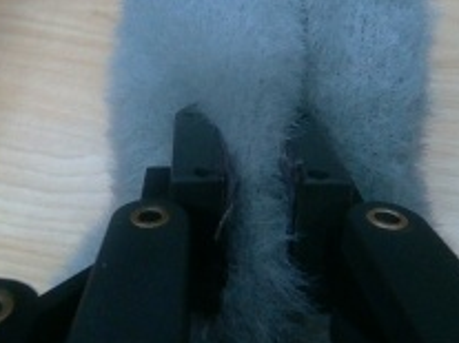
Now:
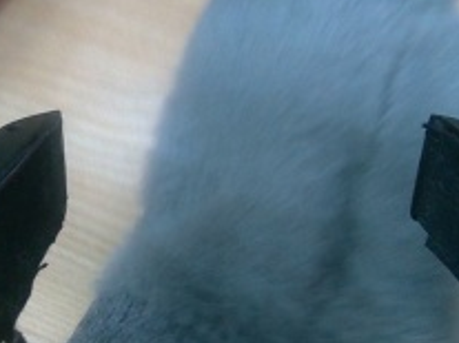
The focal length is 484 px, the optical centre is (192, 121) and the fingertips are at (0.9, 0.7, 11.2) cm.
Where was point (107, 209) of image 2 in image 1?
[60, 268]
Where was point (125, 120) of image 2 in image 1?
[66, 181]
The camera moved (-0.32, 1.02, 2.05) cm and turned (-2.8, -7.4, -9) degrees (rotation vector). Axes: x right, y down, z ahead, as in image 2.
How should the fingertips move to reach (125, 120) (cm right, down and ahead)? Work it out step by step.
Same point in image 1: (66, 181)
Lens distortion: small
Without the rotation = (66, 181) rotated by (2.8, 7.4, 9) degrees = (125, 141)
Disparity in y = 141 - 120 = 21 px
Pixels from centre = 141 - 121 = 20 px
Depth = (focal length * move down - pixels from centre * move ahead) / disparity = (484 * 1.02 - 20 * 2.05) / 21 = (493.68 - 41) / 21 = 452.68 / 21 = 21.6 cm
Right of the camera = (x - centre x) * depth / focal length = (125 - 192) * 21.6 / 484 = -3.0 cm
Down from the camera = (y - centre y) * depth / focal length = (120 - 121) * 21.6 / 484 = 0.0 cm
Offset = (right, down, depth) - fingertips = (-3.0, 0.0, 21.6) - (0.9, 0.7, 11.2) = (-3.9, -0.7, 10.4) cm
Between the fingers? no
